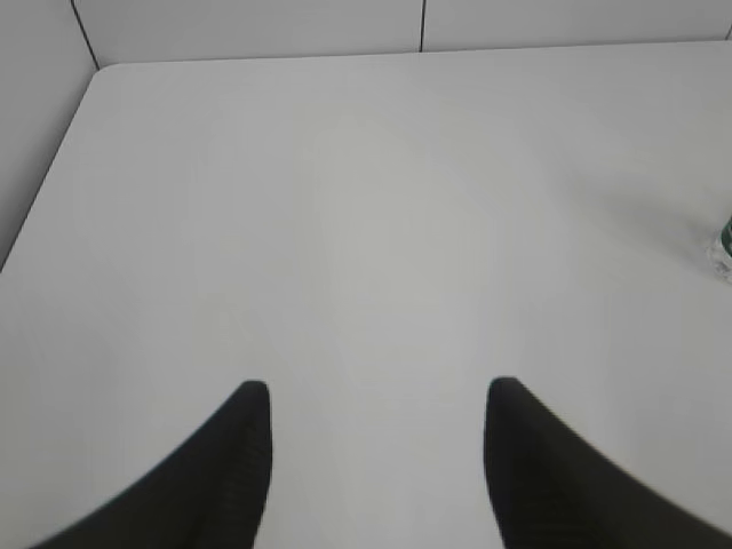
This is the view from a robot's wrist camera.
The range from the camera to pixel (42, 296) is four hundred sixty-nine millimetres.
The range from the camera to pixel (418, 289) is four hundred sixty-two millimetres.
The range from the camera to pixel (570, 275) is four hundred sixty-seven millimetres.
